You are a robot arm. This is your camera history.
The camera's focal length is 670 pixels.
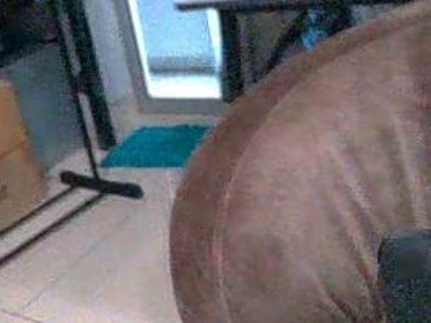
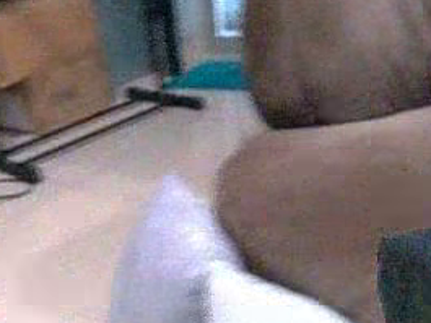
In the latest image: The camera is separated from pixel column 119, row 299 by 69.9 centimeters.
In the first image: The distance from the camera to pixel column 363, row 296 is 79.5 centimeters.
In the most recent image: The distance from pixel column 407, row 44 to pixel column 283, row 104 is 16.9 centimeters.
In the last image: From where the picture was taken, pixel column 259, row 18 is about 83.9 centimeters away.
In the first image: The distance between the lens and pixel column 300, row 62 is 82.9 centimeters.
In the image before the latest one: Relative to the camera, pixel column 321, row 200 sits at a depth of 76.0 centimeters.
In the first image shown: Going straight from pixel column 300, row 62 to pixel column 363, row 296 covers 28.7 centimeters.
